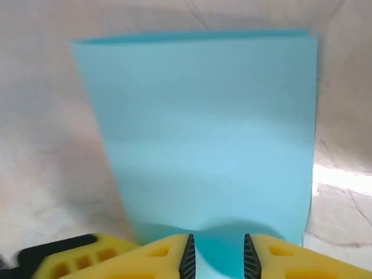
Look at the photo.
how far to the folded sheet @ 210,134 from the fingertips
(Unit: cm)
5.4 cm
